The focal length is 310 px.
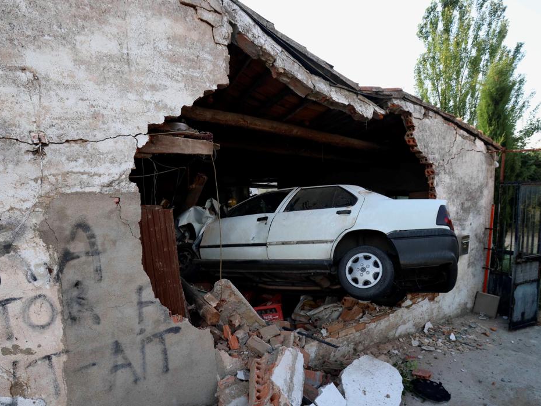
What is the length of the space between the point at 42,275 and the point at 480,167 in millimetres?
7450

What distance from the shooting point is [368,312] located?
4.98 metres

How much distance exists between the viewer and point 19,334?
2283 millimetres

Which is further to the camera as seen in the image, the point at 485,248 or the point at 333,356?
the point at 485,248

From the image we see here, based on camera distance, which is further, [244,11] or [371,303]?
[371,303]

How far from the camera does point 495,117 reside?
8332 mm

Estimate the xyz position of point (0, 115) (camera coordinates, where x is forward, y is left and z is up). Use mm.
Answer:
(2204, 1893, 614)

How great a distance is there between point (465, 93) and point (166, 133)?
57.2 ft

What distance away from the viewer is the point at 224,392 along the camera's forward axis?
2884 millimetres

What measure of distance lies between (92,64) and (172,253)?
5.78ft

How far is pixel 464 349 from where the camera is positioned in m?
5.07

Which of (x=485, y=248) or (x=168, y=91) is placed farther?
(x=485, y=248)

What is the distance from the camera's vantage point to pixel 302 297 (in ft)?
16.9

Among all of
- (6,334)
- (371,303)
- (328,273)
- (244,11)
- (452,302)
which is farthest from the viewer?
(452,302)

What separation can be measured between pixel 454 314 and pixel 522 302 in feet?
4.11

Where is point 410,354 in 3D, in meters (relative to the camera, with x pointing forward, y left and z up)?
(4.82, -2.19, -2.37)

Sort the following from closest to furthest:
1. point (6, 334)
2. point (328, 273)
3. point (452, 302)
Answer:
point (6, 334) → point (328, 273) → point (452, 302)

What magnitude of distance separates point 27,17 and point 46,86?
1.57 feet

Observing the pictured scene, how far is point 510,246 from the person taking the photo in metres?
6.46

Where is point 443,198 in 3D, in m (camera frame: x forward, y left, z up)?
(5.66, -3.19, 0.08)

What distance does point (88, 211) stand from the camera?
8.08 feet

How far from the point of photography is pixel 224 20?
291cm

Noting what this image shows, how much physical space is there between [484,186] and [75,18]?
292 inches
